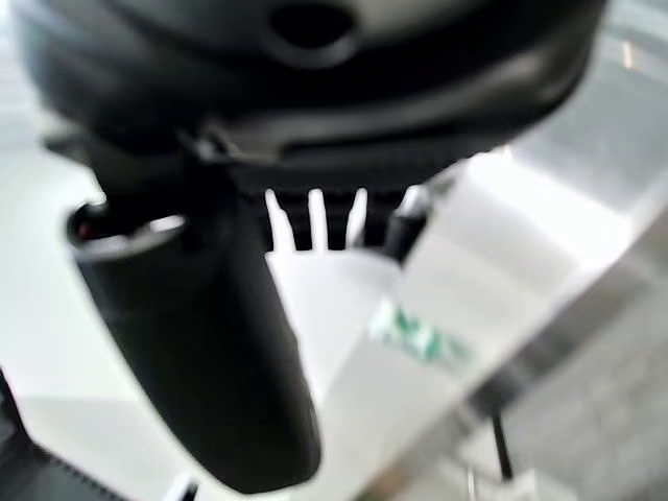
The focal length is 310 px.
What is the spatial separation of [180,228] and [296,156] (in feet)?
0.080

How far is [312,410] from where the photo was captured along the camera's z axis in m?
0.097

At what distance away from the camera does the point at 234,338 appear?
2.54 inches

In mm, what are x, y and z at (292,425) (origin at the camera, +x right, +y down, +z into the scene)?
(-11, 45, 87)

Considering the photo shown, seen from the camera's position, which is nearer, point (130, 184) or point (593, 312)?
point (130, 184)

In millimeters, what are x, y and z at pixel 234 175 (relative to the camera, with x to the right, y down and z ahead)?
(-20, -17, 65)

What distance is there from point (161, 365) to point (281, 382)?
2.8cm

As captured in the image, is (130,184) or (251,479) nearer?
(130,184)

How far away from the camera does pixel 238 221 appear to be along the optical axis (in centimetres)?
6.3

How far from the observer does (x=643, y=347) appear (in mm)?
255

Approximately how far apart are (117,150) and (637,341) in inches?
14.03

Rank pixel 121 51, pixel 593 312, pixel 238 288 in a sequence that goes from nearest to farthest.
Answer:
pixel 121 51, pixel 238 288, pixel 593 312

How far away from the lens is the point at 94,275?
0.177 feet

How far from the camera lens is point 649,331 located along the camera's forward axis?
9.66 inches

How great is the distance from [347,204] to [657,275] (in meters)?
0.244

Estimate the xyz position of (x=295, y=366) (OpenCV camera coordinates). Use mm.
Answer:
(-10, 28, 84)

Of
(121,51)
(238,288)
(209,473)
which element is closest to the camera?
(121,51)

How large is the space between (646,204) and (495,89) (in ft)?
1.054

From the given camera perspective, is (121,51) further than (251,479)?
No

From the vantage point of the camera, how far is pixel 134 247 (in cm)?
5.3

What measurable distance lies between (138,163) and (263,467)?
0.273 feet

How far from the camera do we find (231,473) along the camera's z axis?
0.284 ft

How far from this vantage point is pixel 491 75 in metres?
0.046
